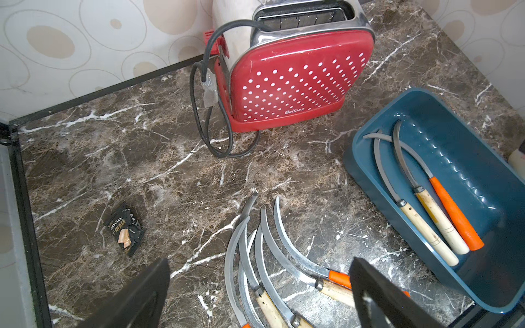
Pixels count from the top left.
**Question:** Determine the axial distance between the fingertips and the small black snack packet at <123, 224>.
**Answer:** 18.3 centimeters

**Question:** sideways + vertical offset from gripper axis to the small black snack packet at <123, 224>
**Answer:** left 24.4 centimeters and down 15.0 centimeters

